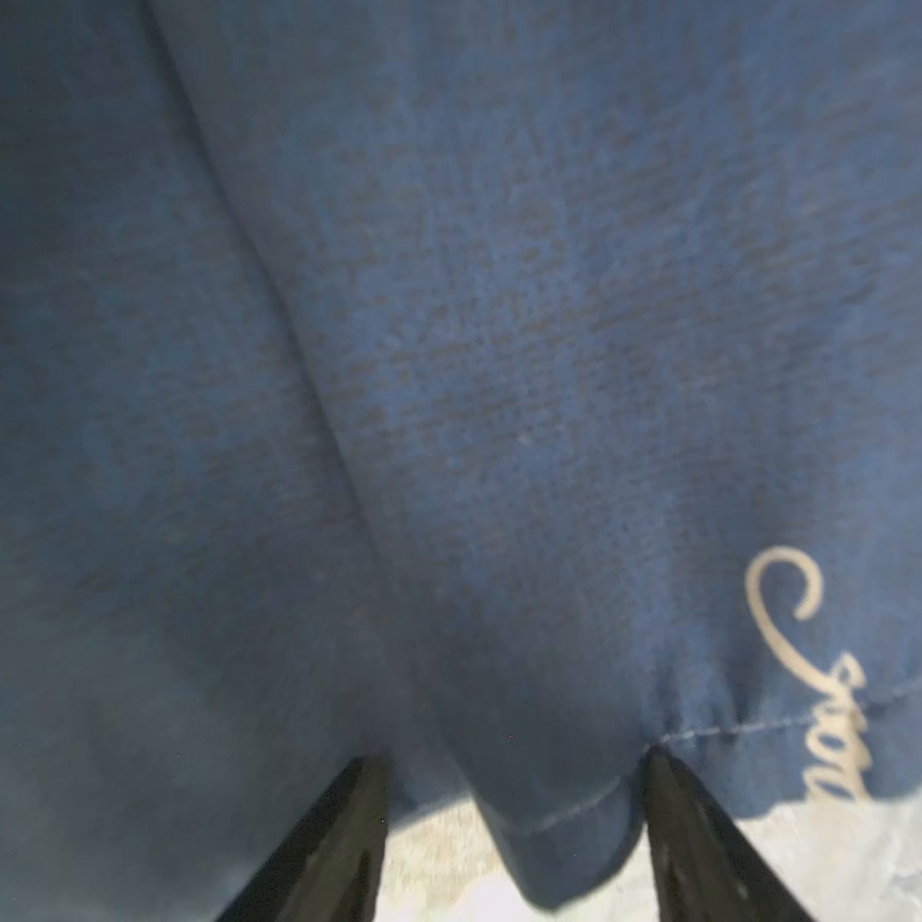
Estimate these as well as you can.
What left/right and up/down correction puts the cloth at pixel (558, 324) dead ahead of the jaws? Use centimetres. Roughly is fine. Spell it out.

Right: zero centimetres, up: seven centimetres.

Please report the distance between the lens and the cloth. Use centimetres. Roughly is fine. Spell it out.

Seven centimetres.

